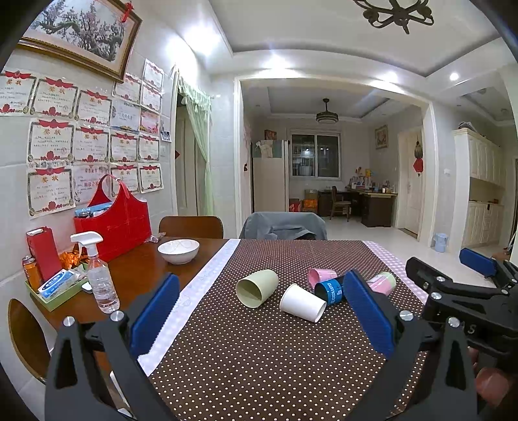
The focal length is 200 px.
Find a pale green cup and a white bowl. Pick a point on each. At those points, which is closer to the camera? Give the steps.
Pale green cup: pixel (259, 281), depth ~ 44.9 cm
White bowl: pixel (175, 255), depth ~ 65.4 cm
Compare the depths: 44.9 < 65.4
Answer: pale green cup
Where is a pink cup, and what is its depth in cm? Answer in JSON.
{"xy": [315, 275], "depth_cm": 51.2}
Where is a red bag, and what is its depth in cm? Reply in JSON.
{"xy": [123, 227], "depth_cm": 75.4}
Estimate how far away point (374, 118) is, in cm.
379.5
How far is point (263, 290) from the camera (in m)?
0.436
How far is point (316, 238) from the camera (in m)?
1.138
